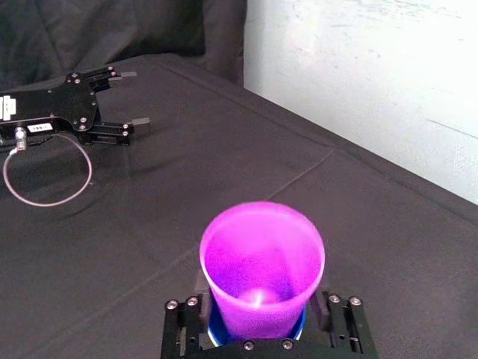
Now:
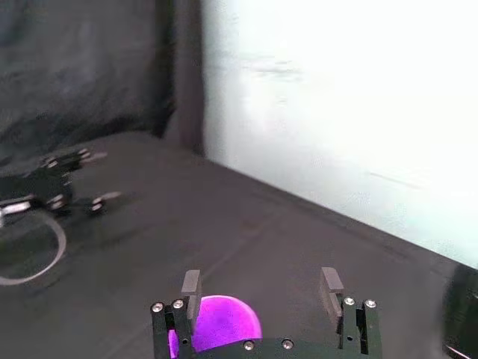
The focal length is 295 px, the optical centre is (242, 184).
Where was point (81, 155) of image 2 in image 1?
[109, 73]
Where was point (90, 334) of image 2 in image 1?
[118, 266]
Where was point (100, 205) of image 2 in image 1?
[128, 131]
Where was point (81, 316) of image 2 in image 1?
[109, 246]
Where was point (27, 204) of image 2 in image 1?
[50, 125]
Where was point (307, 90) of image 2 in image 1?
[370, 11]
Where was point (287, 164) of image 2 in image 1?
[333, 102]
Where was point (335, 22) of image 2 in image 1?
out of view
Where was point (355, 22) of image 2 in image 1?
out of view
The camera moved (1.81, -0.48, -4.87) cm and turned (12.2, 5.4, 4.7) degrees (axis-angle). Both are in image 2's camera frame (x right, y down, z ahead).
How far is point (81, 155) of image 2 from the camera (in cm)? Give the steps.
Match in image 1: (109, 73)
Lens distortion: small
With the camera's turn undone = (109, 73) rotated by (-12.2, -5.4, -4.7) degrees = (76, 149)
Parallax in y = 149 - 155 = -6 px, too small to triangulate
Depth by eye ≈ 40.1 cm
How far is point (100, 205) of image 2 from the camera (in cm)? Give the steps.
Match in image 1: (128, 131)
Lens distortion: small
With the camera's turn undone = (128, 131) rotated by (-12.2, -5.4, -4.7) degrees = (95, 204)
Parallax in x = 95 - 100 = -5 px, too small to triangulate
Depth by eye ≈ 35.7 cm
